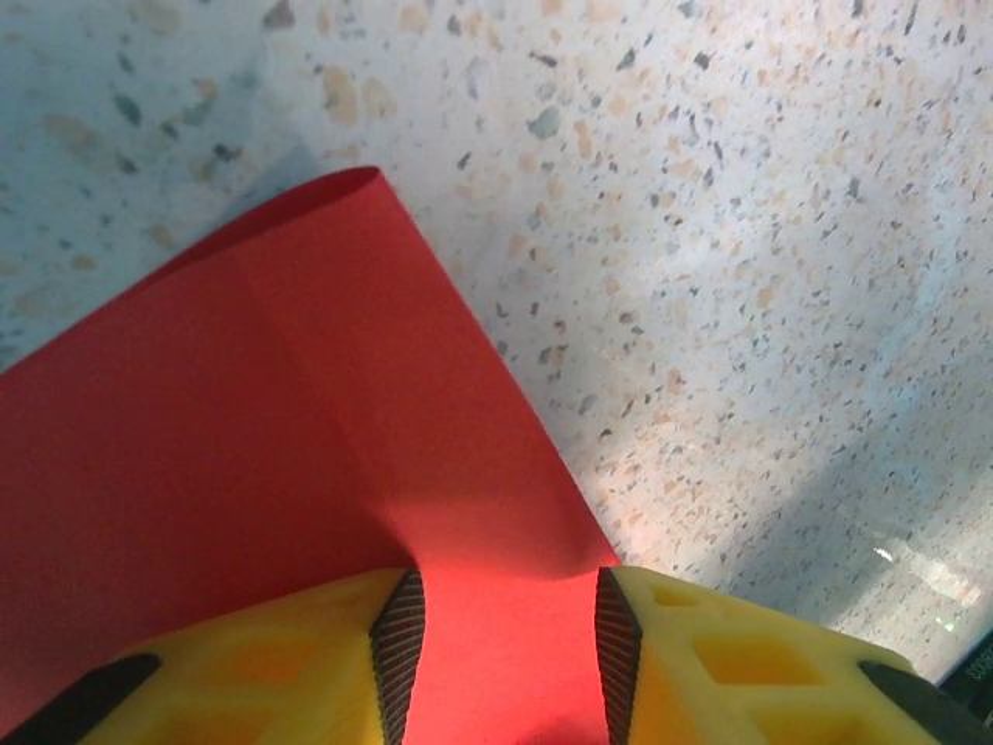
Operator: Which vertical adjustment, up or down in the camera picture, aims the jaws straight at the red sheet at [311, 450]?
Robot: Up.
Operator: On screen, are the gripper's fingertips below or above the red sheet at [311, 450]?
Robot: Below.
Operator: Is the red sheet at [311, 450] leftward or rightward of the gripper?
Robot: Left.
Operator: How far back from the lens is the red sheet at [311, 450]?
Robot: 73 millimetres.
